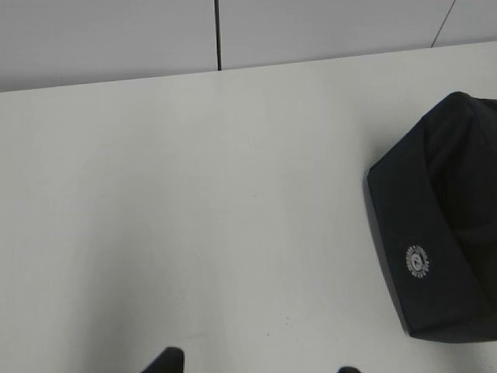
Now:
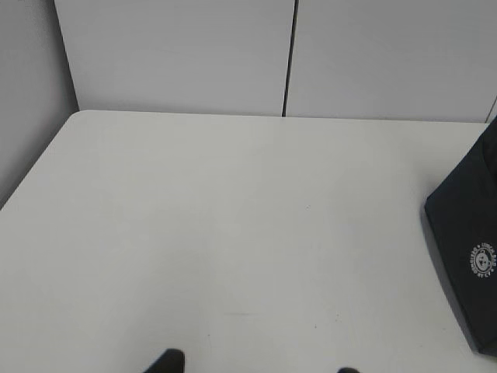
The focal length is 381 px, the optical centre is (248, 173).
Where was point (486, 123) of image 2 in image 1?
[432, 48]
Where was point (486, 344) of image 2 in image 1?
[417, 331]
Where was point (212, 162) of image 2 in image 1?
[149, 152]
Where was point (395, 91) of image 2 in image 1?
[339, 26]
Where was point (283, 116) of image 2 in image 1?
[219, 69]
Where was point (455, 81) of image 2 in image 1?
[402, 9]
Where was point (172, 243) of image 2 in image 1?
[125, 267]
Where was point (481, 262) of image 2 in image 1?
[416, 262]
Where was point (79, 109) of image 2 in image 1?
out of view
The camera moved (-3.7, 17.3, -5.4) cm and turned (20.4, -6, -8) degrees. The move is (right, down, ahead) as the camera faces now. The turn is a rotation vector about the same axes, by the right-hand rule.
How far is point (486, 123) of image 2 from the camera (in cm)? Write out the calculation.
Match in image 1: (432, 48)
Lens distortion: small
Corrected for the turn = (432, 48) rotated by (-20.4, 6, 8) degrees = (482, 214)
Parallax in y = 214 - 123 = 91 px
Pixels from centre = 214 - 173 = 41 px
Depth = (focal length * move down - pixels from centre * move ahead) / parallax = (381 * 17.3 - 41 * (-5.4)) / 91 = (6591.3 - (-221.4)) / 91 = 6812.7 / 91 = 74.9 cm
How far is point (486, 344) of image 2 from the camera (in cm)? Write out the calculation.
Match in image 1: (417, 331)
Lens distortion: small
Corrected for the turn = (417, 331) rotated by (-20.4, 6, 8) degrees = (481, 583)
Parallax in y = 583 - 344 = 239 px
Pixels from centre = 583 - 173 = 410 px
Depth = (focal length * move down - pixels from centre * move ahead) / parallax = (381 * 17.3 - 410 * (-5.4)) / 239 = (6591.3 - (-2214)) / 239 = 8805.3 / 239 = 36.8 cm
